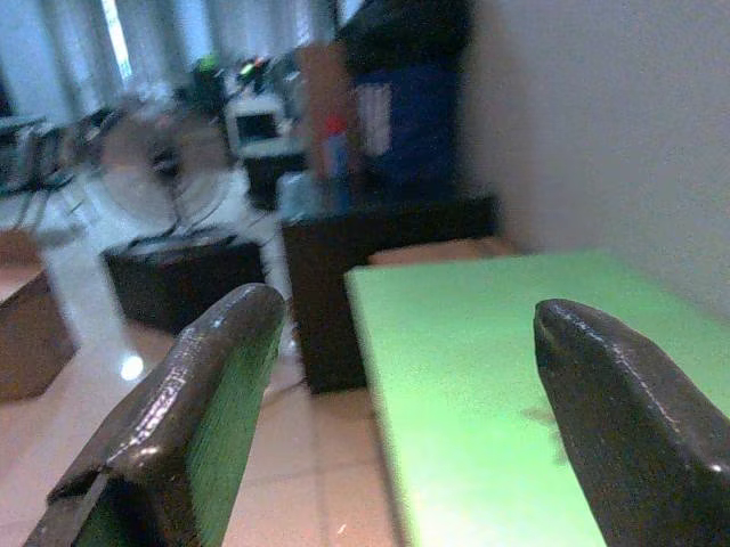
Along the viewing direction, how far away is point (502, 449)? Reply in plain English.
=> 15 inches from the camera.
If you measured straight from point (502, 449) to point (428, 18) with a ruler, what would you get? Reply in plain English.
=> My estimate is 38 inches.
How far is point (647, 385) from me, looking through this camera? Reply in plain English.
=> 3 inches.
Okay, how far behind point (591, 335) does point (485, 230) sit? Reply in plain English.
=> Point (485, 230) is 38 inches farther back.
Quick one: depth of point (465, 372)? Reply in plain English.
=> I'd say 19 inches.
